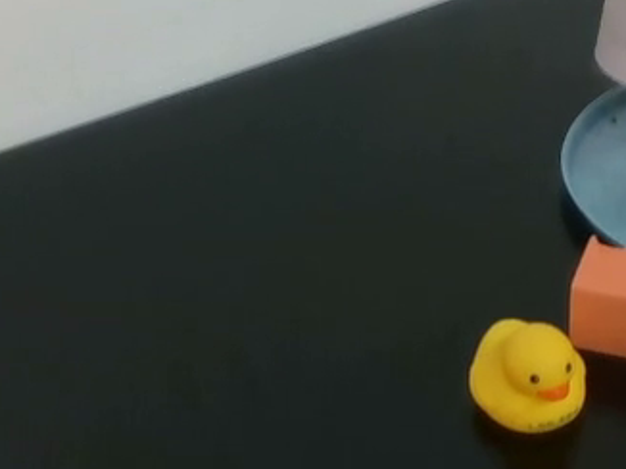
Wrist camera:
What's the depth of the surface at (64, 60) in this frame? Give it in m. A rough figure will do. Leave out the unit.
0.68

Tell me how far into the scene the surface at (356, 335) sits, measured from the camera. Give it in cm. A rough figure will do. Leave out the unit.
52

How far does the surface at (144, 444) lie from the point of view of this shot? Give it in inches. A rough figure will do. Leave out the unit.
19

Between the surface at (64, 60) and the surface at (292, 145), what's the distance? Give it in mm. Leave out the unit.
141

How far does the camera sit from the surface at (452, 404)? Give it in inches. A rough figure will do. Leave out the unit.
19

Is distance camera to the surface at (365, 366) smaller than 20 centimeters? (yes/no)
No

